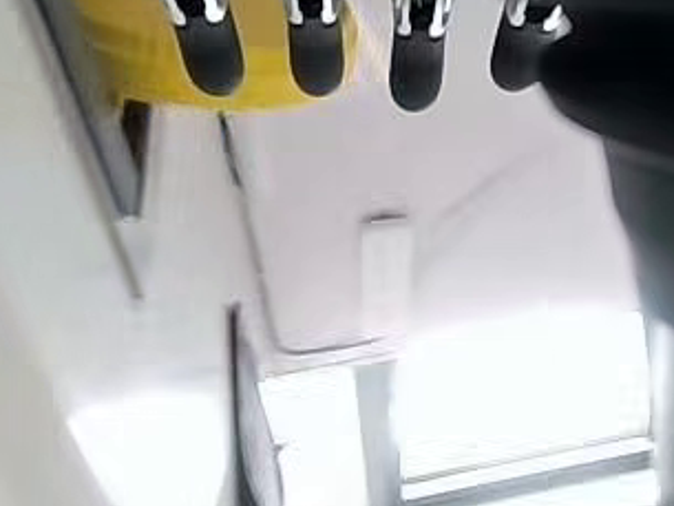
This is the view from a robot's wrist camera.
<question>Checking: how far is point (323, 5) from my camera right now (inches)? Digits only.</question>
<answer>5.7</answer>
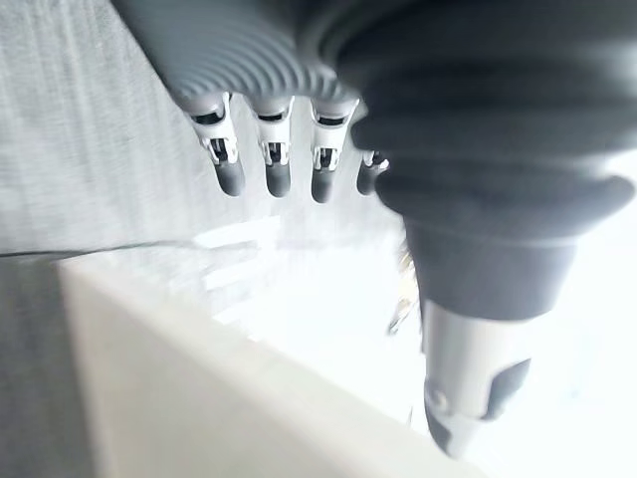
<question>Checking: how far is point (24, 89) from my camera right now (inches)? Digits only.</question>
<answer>18.9</answer>
